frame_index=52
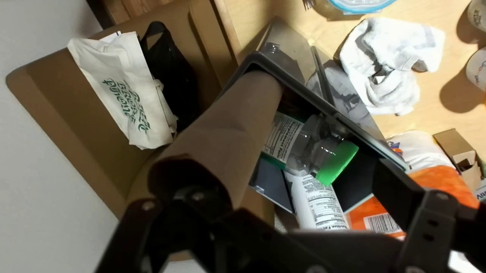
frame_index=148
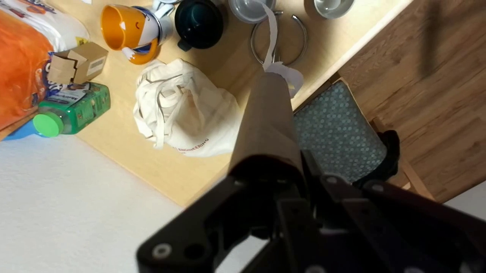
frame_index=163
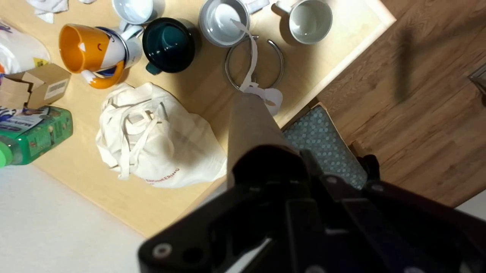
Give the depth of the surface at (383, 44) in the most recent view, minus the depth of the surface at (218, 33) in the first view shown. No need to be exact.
24 inches

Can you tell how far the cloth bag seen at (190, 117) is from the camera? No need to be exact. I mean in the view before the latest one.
26 inches

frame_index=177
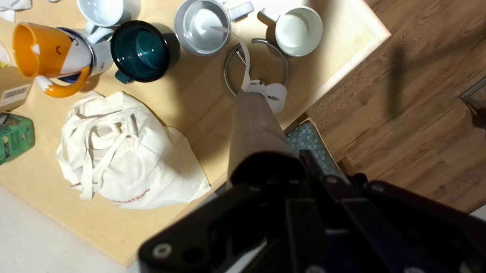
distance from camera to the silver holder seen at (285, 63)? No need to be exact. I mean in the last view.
22 inches

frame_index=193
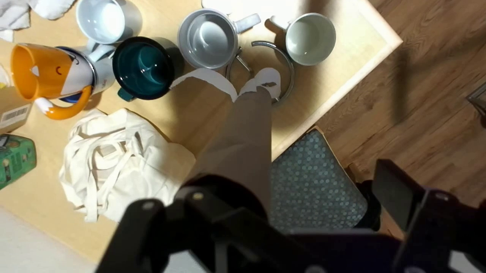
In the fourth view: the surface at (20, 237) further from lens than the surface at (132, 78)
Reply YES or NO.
YES

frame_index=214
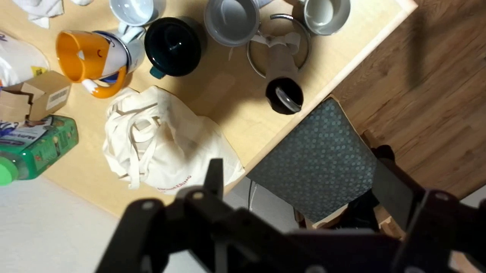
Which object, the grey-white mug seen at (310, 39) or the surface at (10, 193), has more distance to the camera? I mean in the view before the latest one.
the surface at (10, 193)

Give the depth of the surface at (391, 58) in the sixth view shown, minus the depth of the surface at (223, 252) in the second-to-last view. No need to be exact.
47 inches

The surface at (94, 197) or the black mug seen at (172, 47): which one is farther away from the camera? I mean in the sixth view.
the surface at (94, 197)

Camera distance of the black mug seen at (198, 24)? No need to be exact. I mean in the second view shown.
24 inches

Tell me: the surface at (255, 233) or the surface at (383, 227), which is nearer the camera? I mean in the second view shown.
the surface at (383, 227)

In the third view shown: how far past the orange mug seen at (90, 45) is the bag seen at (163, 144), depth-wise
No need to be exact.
5 inches

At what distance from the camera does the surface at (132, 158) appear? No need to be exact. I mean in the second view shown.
35 inches

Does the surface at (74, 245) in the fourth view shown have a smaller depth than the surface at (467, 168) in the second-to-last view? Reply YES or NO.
YES

